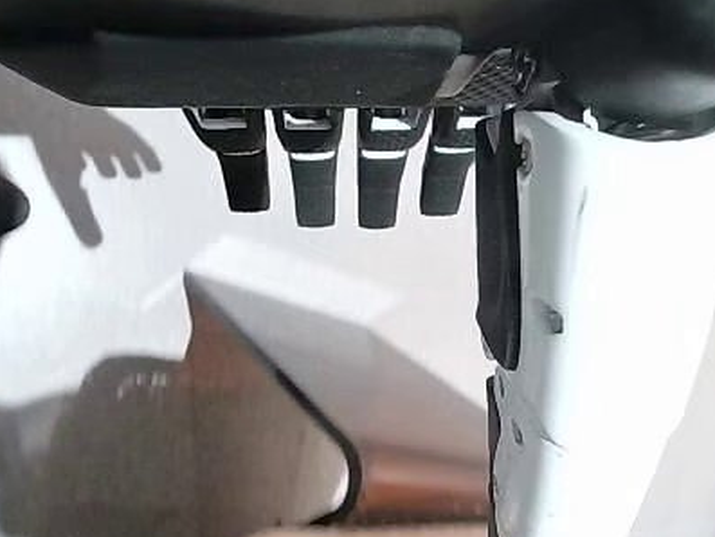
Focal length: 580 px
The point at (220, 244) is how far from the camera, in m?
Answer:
0.611 m.
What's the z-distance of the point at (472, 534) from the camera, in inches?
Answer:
13.4 in.
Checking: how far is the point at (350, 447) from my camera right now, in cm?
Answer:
32.9 cm.
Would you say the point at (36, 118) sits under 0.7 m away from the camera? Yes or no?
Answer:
Yes.
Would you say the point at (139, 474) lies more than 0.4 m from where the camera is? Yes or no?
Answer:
Yes.
